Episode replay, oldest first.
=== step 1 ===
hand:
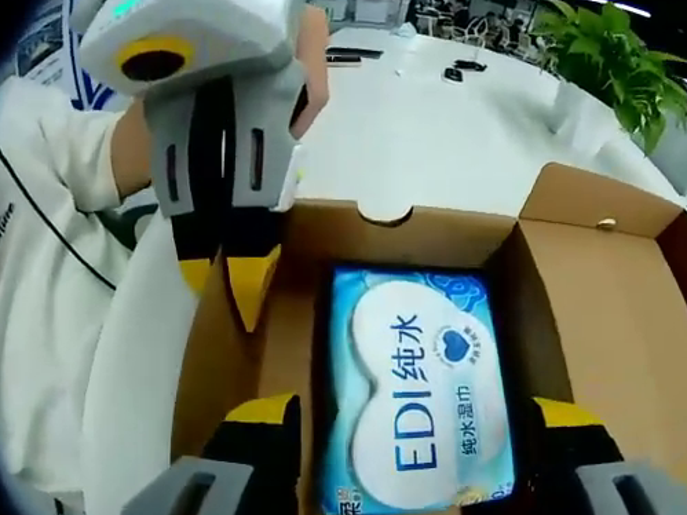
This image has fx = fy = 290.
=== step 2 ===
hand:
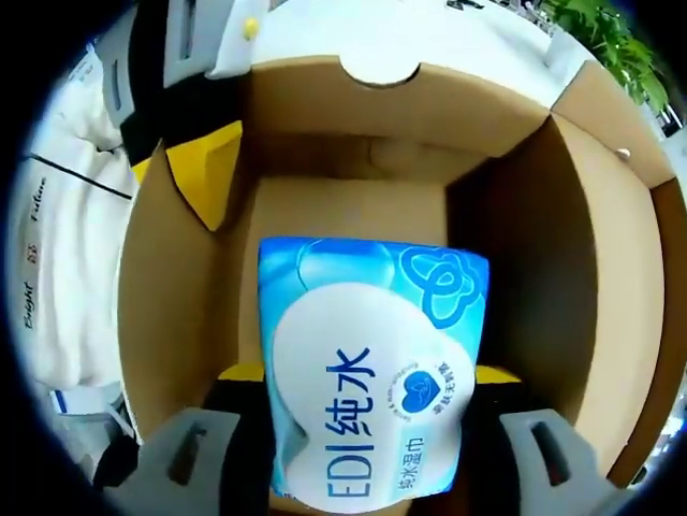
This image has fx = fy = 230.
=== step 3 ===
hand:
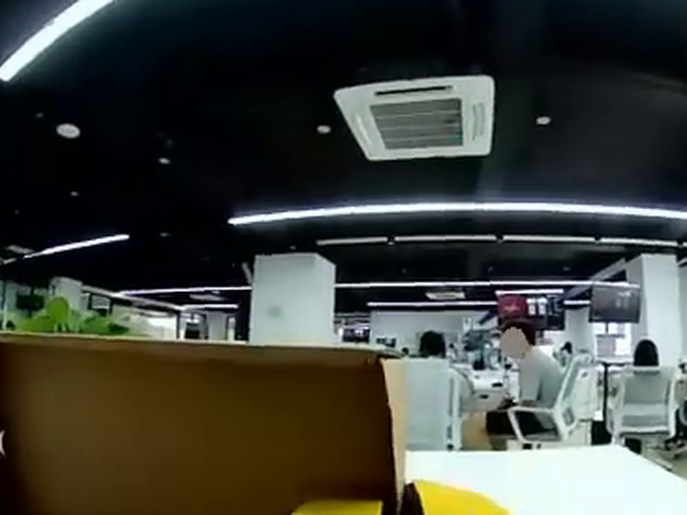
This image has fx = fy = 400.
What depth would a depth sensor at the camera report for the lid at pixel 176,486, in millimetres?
It's 126 mm away.
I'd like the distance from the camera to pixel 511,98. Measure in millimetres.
Pixel 511,98 sits about 2380 mm away.
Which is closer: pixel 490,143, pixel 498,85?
Pixel 498,85 is the nearer one.
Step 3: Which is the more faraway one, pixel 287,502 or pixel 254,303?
It's pixel 254,303.
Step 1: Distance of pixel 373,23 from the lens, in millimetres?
Somewhere near 1582 mm.
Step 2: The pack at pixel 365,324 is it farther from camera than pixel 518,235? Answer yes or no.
no
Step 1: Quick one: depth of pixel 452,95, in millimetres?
Close to 497 mm.
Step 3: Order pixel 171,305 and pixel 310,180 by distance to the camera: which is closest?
I'd say pixel 310,180.
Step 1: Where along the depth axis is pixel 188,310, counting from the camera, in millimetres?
That's 209 mm.
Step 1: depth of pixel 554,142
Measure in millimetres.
Pixel 554,142 sits about 421 mm away.
